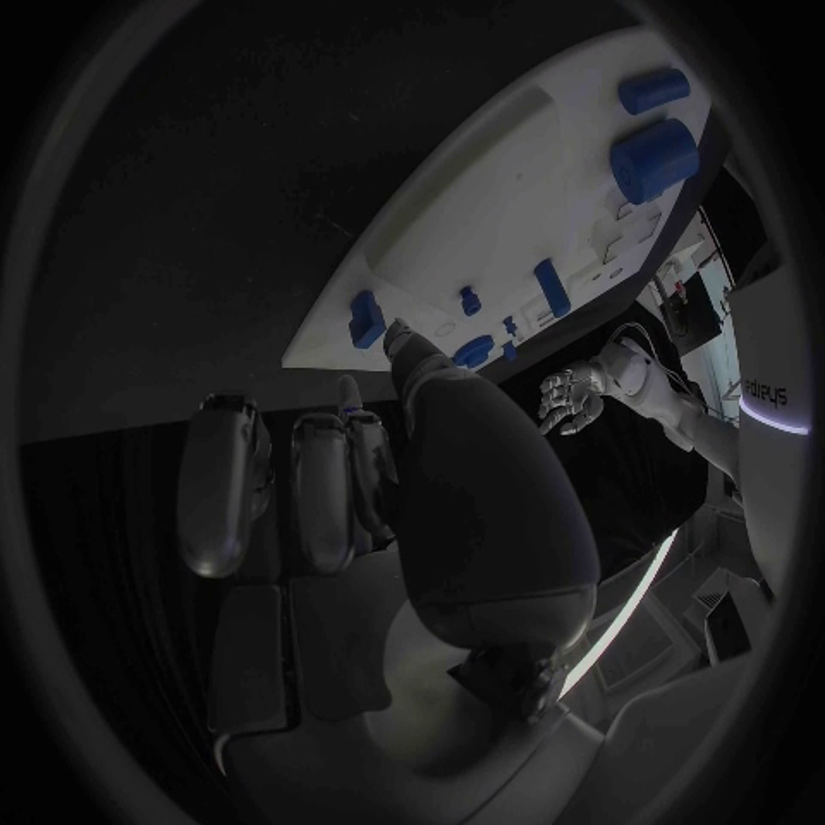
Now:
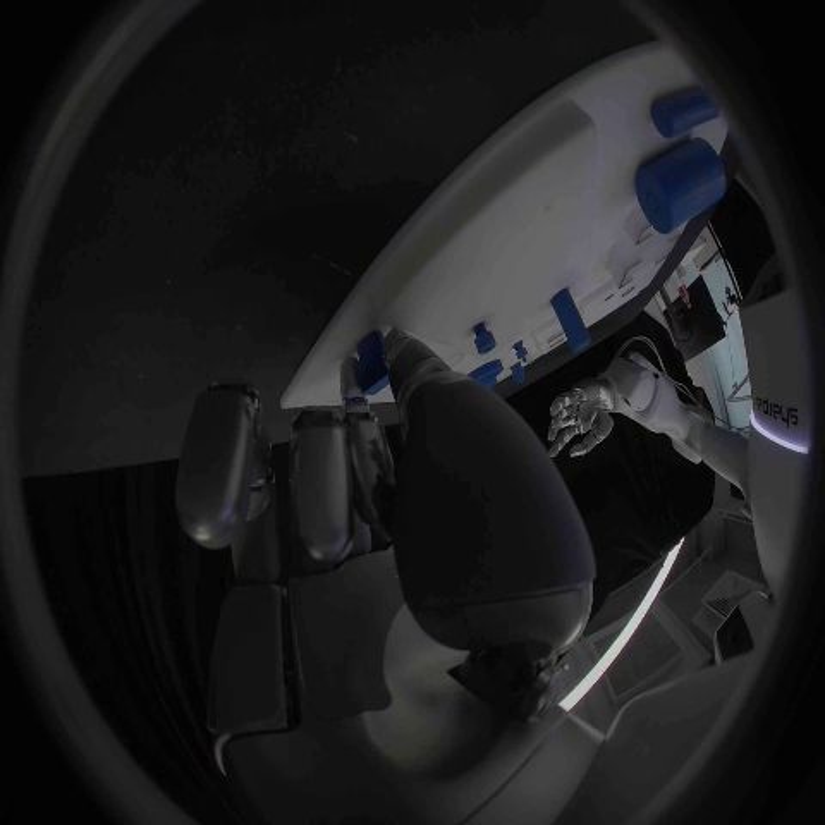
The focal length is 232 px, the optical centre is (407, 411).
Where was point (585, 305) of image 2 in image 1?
[572, 283]
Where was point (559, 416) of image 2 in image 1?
[550, 395]
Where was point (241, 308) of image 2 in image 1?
[249, 265]
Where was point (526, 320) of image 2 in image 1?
[513, 291]
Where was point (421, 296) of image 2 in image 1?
[410, 256]
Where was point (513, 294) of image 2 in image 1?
[495, 261]
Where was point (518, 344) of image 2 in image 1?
[507, 320]
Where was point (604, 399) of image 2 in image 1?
[595, 381]
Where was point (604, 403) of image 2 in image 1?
[595, 385]
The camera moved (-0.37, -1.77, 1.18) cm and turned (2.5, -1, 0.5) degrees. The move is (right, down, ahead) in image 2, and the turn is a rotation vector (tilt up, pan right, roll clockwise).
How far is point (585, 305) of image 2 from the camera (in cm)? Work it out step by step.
Same point in image 1: (572, 283)
Lens distortion: too large to triangulate
Estimated depth ≈ 21.0 cm
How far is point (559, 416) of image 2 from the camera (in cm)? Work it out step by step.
Same point in image 1: (550, 395)
Lens distortion: too large to triangulate
Estimated depth ≈ 36.5 cm
